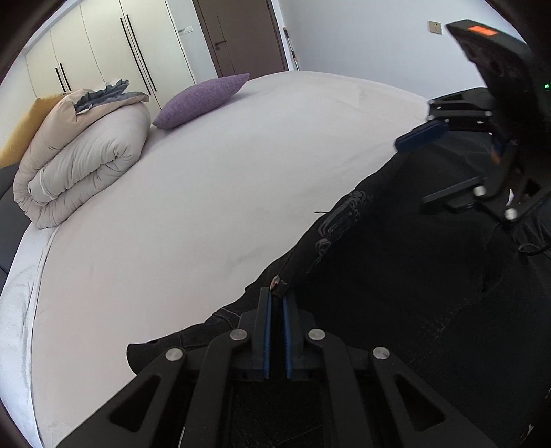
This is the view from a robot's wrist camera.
What's the distance to pixel (106, 257) from the camera position (cm)?
about 34.1cm
Taking depth into account, what's the distance between pixel (139, 339) and pixel (290, 171) (cm)?
about 35.8cm
What's the camera depth reading for pixel (135, 318) (cm)?
about 24.1cm
Would you say pixel (290, 171) is behind pixel (139, 339), depth-wise, from the camera's view?
yes
Ranking pixel (165, 251) and pixel (215, 143) by distance from the camera, which comes out farther?
pixel (215, 143)
i need the depth for pixel (353, 102)
[cm]
about 54.5cm
For the log: distance between pixel (215, 143) and pixel (106, 257) (cm)?
about 39.7cm
How distant is pixel (135, 318) from pixel (165, 251) (cm)?
about 11.8cm
